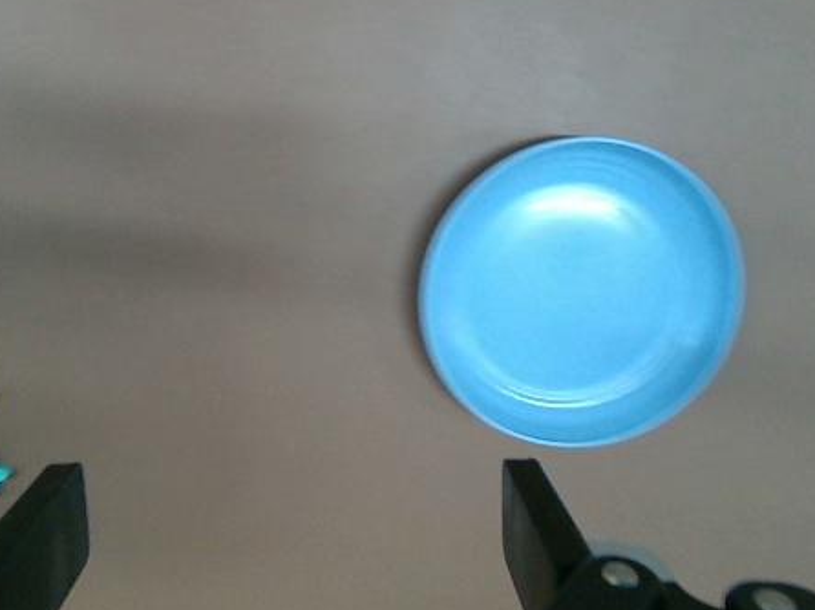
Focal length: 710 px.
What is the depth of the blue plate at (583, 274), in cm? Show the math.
True span ≈ 19.9 cm
Edge pixels: (421, 291), (742, 291)
Span in the image = 742 - 421 = 321 px
Depth = focal length × true span / span in the image = 710 × 19.9 / 321 = 44.0 cm
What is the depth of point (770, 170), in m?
0.448
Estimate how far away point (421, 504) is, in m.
0.481
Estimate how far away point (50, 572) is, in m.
0.131
